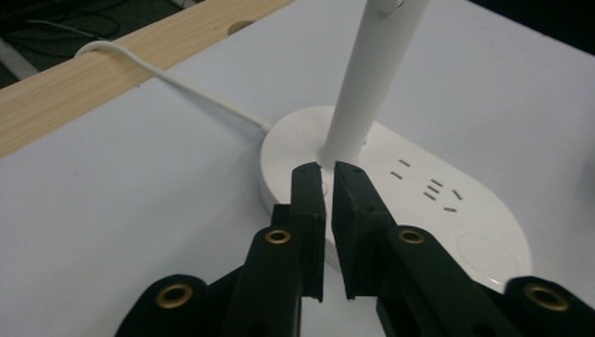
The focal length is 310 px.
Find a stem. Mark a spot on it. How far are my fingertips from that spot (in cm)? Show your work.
Where the fingertips would meet: pixel (323, 188), depth ≈ 11.4 cm
Stem: pixel (365, 77), depth ≈ 13.4 cm
Ahead = object depth − fingertip depth = 13.4 − 11.4 = 2.0 cm
Right of the fingertips ≈ 2.0 cm
Down from the fingertips ≈ -4.7 cm
Straight-line distance = √(ahead² + right² + down²) = √(2.0² + 2.0² + (-4.7)²) = 5.5 cm
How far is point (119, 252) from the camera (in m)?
0.18
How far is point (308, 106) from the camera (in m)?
0.27
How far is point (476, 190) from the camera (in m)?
0.20
